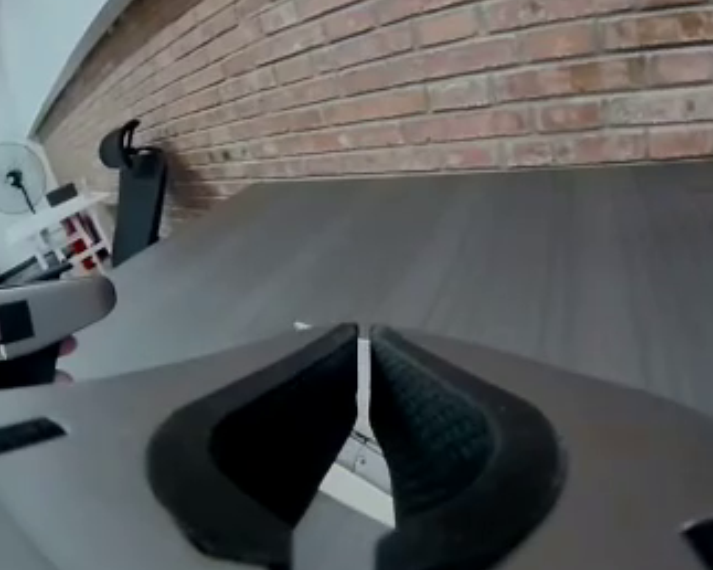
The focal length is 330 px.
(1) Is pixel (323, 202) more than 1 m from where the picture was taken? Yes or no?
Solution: No
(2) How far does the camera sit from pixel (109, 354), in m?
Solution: 0.417 m
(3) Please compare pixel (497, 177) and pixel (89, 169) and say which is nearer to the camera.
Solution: Pixel (497, 177)
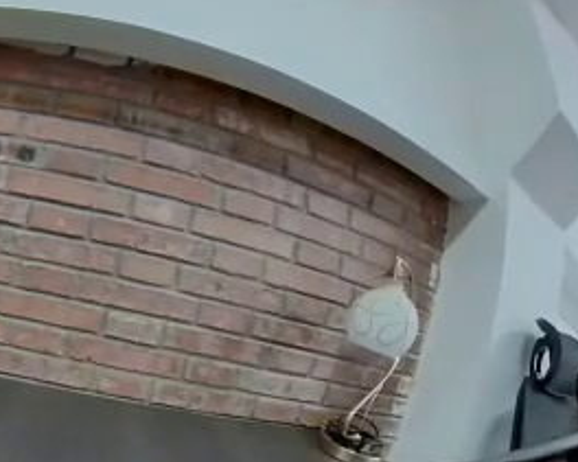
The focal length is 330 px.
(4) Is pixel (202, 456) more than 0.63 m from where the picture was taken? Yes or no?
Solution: No
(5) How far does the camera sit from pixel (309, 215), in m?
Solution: 0.800 m
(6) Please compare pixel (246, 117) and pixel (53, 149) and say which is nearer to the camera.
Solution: Pixel (53, 149)
